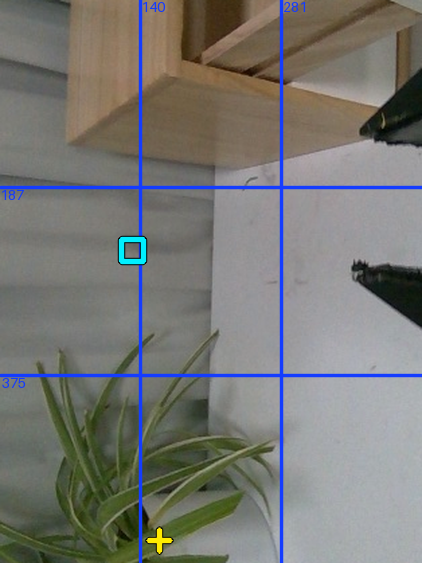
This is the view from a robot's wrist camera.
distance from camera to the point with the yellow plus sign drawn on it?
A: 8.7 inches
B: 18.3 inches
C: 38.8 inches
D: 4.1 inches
B
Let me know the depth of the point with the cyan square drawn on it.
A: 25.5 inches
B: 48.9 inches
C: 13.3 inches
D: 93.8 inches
A
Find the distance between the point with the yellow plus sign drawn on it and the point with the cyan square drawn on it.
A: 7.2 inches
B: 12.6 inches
B
